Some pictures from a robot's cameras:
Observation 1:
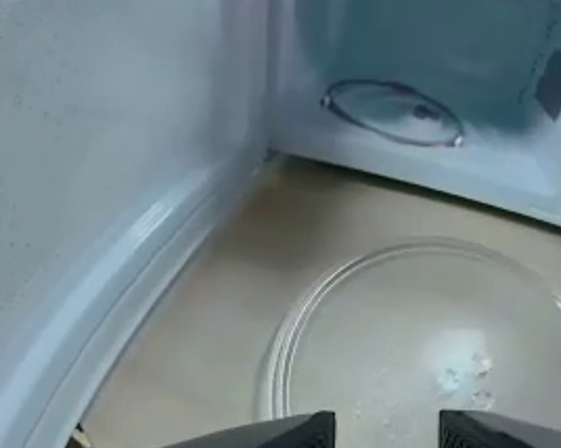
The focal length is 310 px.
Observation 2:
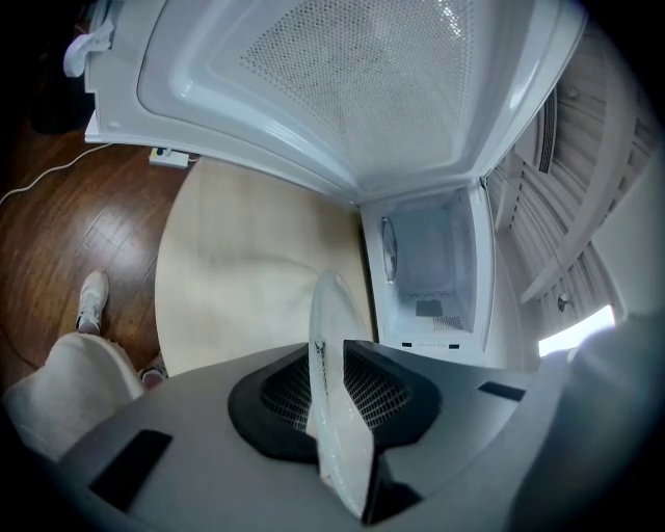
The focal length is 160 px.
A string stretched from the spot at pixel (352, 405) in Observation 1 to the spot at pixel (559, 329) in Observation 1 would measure 187 mm.
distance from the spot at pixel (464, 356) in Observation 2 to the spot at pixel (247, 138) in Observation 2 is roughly 456 mm
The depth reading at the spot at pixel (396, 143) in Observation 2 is 132 mm.
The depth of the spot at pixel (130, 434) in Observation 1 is 165 mm.
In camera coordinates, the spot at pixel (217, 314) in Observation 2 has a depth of 103 mm.
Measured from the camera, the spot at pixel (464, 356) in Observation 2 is 237 mm away.
